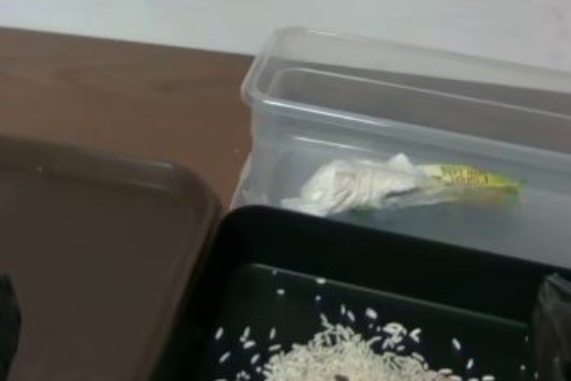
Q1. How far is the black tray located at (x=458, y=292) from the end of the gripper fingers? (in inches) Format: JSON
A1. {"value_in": 9.8}

